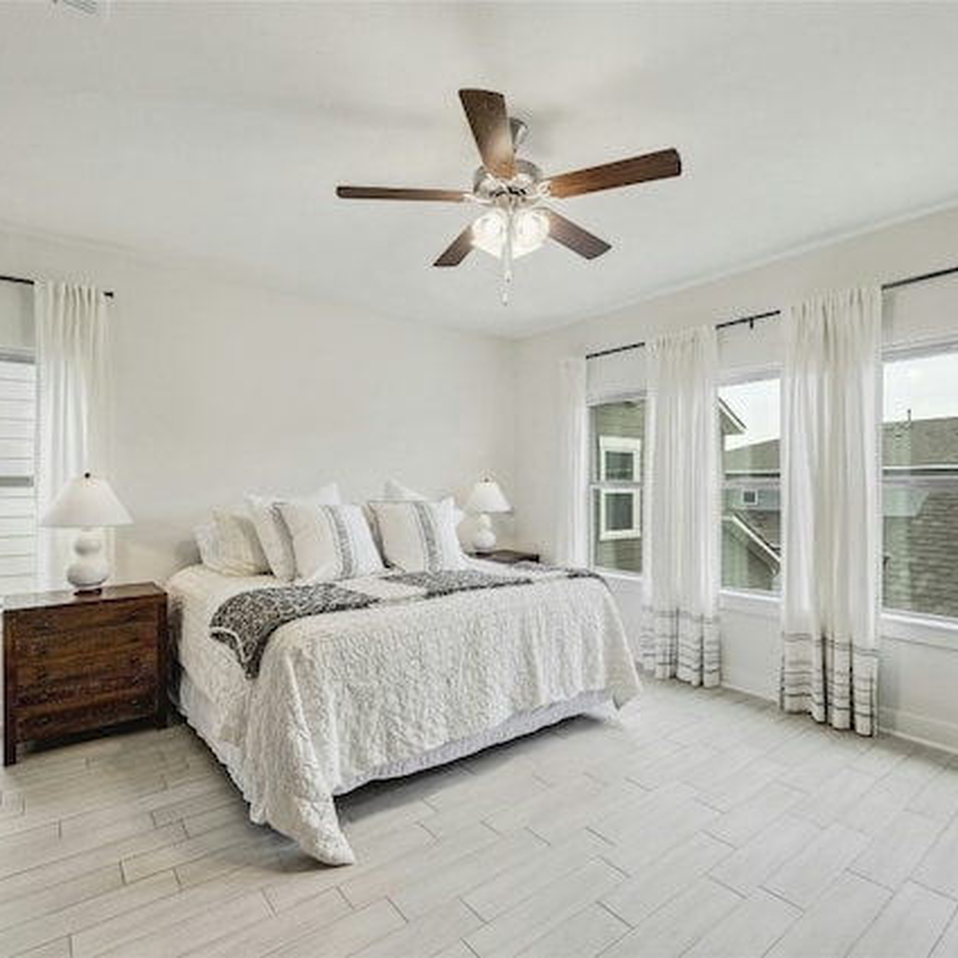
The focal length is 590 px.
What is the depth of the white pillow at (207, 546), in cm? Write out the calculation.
Edge pixels: (205, 522), (208, 568)
Physical span ≈ 27.7 cm
Span in the image = √((208 − 205)² + (568 − 522)²) = 46 px
Distance = focal length × physical span / span in the image = 590 × 27.7 / 46 = 355.3 cm
